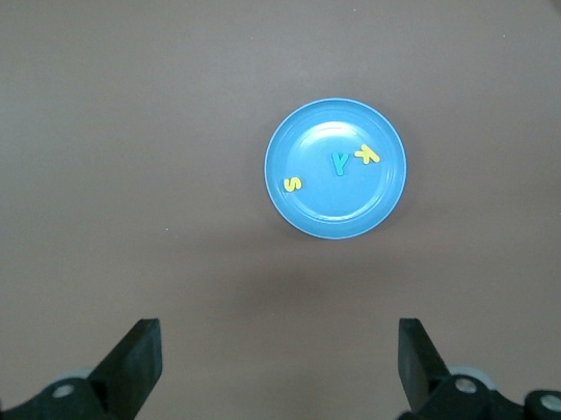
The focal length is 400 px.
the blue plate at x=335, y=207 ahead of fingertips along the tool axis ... 0.42 metres
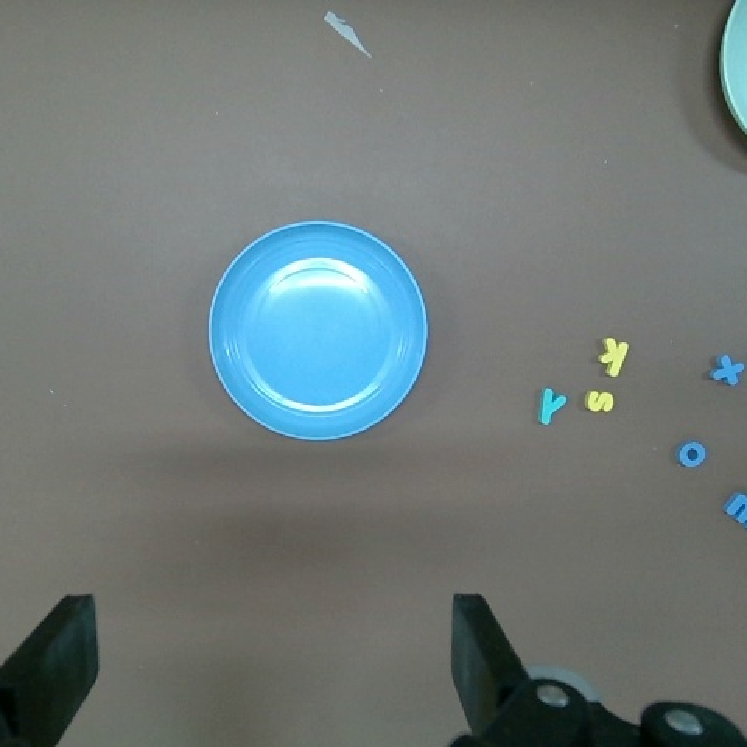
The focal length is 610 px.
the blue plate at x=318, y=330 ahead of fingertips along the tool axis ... 0.40 metres
